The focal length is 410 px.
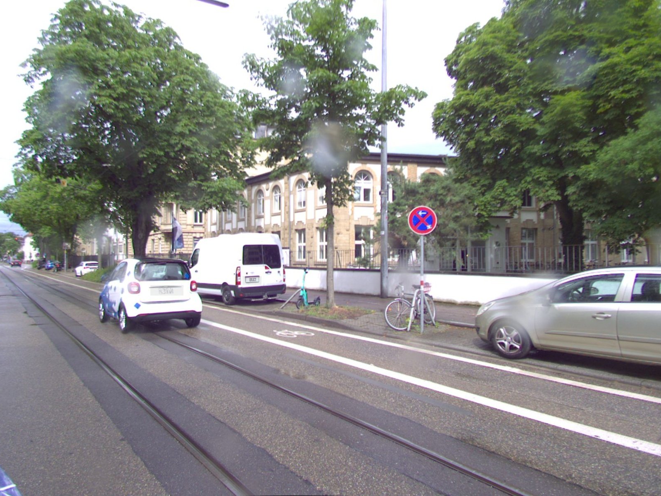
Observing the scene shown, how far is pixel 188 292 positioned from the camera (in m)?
7.78

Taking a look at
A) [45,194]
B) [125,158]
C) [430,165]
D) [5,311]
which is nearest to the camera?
[5,311]

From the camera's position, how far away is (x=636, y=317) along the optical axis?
5600 mm

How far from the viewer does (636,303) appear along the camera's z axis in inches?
232

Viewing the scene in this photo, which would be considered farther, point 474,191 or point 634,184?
point 474,191

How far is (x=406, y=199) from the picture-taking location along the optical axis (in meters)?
21.1

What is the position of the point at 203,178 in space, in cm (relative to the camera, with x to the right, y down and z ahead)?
(-680, -363, 2162)

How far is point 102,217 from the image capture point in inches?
1283

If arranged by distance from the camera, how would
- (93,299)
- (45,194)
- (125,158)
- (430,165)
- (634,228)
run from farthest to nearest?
(45,194), (430,165), (125,158), (634,228), (93,299)

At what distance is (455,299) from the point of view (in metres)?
13.1

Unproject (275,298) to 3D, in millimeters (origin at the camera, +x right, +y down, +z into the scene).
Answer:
(-2069, 1808, 15216)

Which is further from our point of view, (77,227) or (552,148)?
(77,227)

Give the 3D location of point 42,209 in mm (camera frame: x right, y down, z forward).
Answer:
(-32762, -4230, 44585)

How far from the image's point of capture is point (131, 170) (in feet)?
78.5

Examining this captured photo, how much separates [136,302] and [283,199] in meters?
24.0

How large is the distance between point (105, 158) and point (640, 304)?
2716 centimetres

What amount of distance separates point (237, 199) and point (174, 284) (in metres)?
16.0

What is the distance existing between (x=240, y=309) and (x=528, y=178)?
46.3ft

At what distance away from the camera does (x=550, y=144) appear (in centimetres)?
1847

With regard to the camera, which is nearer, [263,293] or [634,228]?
[263,293]

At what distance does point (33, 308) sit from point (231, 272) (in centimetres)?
621

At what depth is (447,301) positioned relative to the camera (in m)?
13.3

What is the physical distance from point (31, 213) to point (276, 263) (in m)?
48.9
